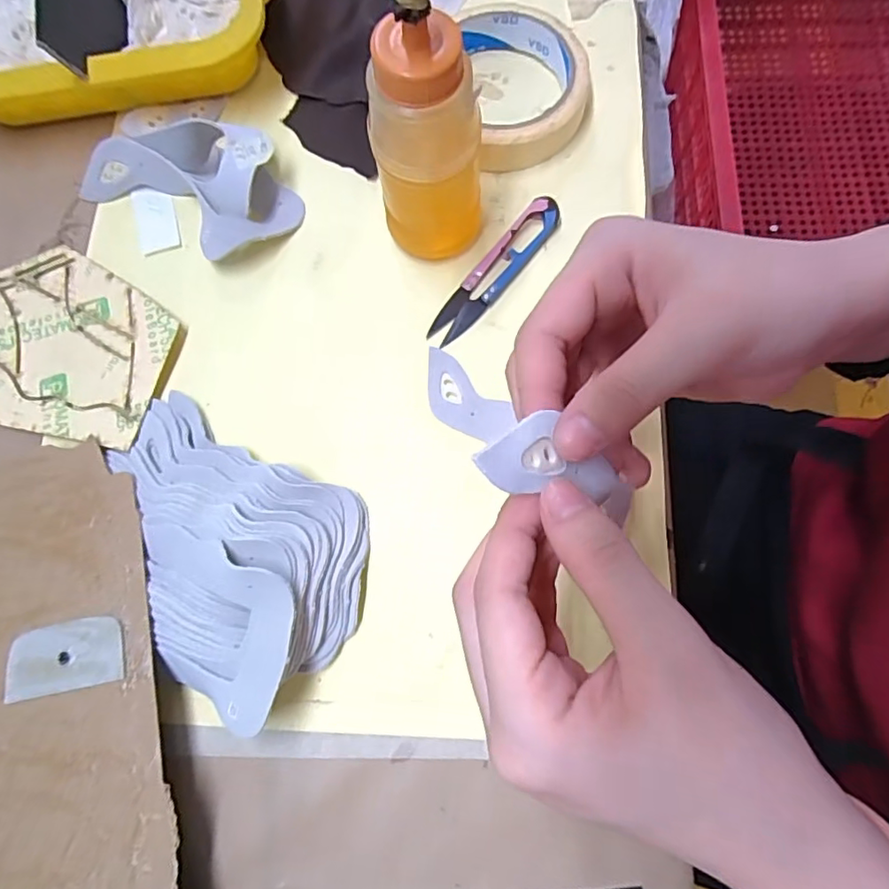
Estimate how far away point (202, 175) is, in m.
0.299
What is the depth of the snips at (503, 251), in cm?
30.7
